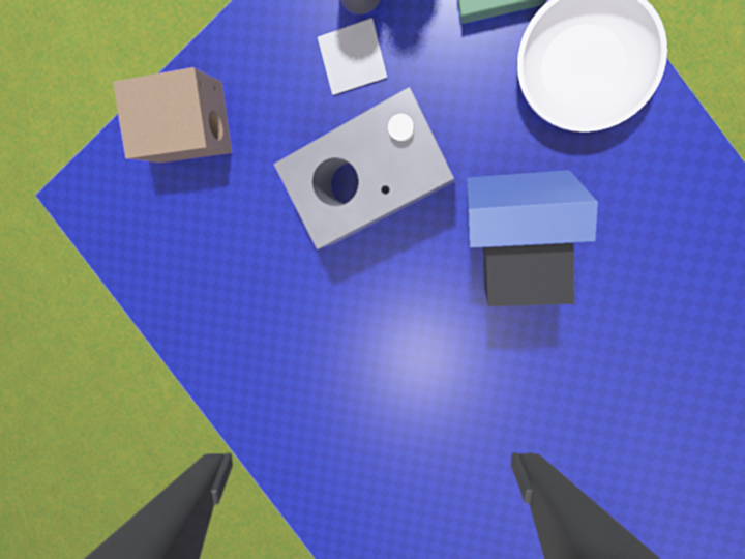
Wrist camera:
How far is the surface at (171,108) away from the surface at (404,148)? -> 20 cm
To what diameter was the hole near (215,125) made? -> 3 cm
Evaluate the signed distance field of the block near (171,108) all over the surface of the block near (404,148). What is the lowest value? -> 7 cm
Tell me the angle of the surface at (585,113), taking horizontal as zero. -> 32 deg
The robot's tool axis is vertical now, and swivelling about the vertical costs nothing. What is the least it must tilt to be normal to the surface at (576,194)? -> 74 deg
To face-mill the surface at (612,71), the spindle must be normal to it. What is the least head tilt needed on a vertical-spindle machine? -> 0 deg
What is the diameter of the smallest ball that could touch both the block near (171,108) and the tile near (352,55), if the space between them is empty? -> 10 cm
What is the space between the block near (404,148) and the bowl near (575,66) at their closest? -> 8 cm
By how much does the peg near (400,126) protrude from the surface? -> 1 cm
